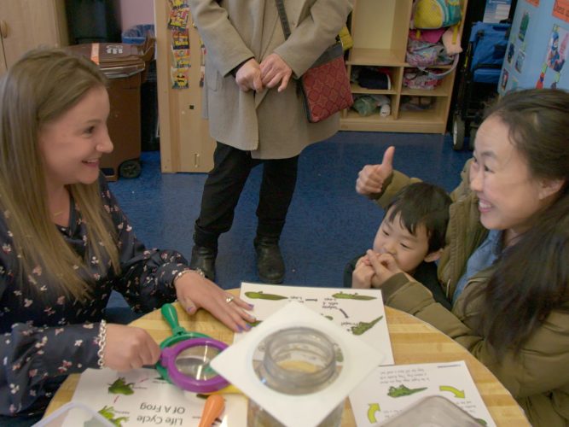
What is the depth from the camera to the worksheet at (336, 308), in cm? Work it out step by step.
Edges: (240, 285), (390, 340)
Actual size parallel to the image plane ≈ 30.6 cm
Size in pixels = √((390 − 240)² + (340 − 285)²) = 160 px
Focal length ≈ 560 px
Depth = focal length × actual size / size in pixels = 560 × 30.6 / 160 = 107.1 cm
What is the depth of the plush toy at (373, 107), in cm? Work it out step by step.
Edges: (351, 107), (390, 107)
Actual size parallel to the image plane ≈ 27.8 cm
Size in pixels = 390 − 351 = 39 px
Depth = focal length × actual size / size in pixels = 560 × 27.8 / 39 = 399.2 cm
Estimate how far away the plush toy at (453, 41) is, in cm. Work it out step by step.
Edges: (452, 26), (452, 55)
Actual size parallel to the image plane ≈ 18.3 cm
Size in pixels = 55 − 26 = 29 px
Depth = focal length × actual size / size in pixels = 560 × 18.3 / 29 = 353.4 cm
